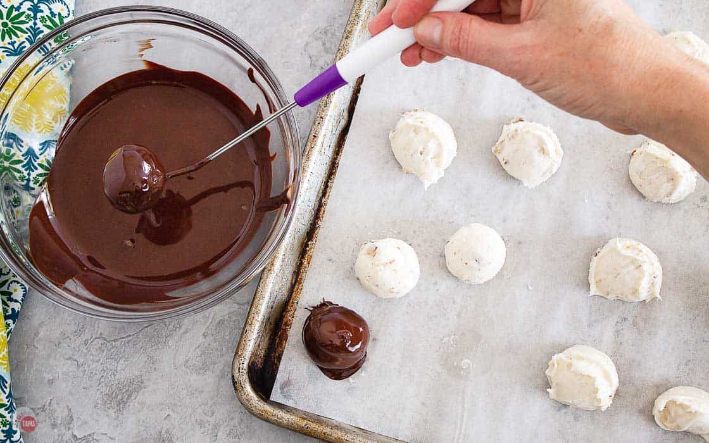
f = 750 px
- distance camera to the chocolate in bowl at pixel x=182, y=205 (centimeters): 32.9
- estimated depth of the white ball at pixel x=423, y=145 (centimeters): 36.6
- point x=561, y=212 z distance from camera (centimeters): 37.9
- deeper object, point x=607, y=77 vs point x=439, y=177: point x=439, y=177
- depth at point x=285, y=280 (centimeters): 36.8
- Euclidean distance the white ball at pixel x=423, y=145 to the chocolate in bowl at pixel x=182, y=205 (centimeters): 12.0
